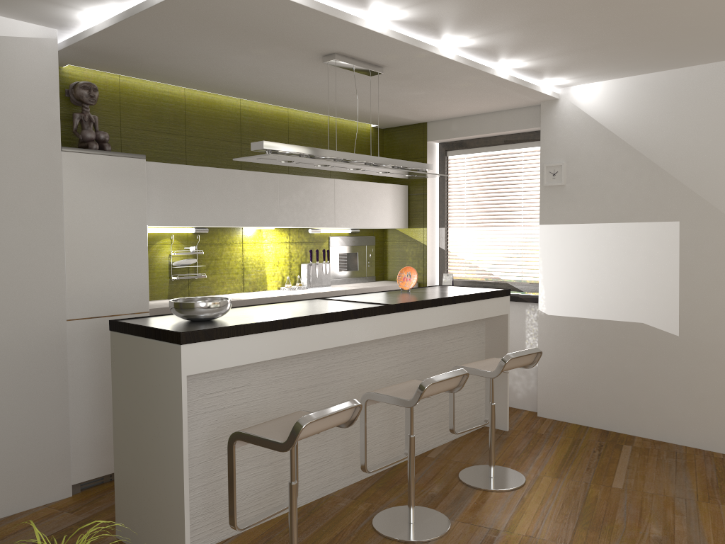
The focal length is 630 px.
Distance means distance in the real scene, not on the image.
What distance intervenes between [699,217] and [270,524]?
3.57 m

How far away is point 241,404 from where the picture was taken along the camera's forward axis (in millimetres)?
3275

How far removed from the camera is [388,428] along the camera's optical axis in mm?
4197

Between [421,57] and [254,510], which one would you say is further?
[421,57]

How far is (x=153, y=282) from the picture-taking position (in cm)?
464

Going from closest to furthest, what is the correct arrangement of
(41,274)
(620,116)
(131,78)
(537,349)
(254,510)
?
(254,510)
(41,274)
(537,349)
(131,78)
(620,116)

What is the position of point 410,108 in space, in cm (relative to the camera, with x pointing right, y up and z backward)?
(42, 143, -547)

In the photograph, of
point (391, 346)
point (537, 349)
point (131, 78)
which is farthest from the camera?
point (131, 78)

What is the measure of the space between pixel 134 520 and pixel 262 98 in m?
3.29

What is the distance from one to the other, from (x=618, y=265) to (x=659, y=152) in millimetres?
894

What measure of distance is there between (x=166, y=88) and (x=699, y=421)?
4610mm

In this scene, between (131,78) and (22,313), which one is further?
(131,78)

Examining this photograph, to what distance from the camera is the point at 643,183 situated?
15.5 feet

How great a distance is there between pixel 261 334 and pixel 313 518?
3.72 feet

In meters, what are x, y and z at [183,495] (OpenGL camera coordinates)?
(-0.80, -1.00, -2.81)

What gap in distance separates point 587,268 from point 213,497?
11.1 feet

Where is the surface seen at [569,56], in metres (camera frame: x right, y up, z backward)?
(1.39, 1.45, -4.21)

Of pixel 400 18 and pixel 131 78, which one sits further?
pixel 131 78

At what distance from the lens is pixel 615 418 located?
16.3 feet

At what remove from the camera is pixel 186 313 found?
10.1 ft

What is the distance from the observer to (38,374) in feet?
11.8

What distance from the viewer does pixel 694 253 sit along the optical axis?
4523mm

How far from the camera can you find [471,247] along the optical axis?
612 cm
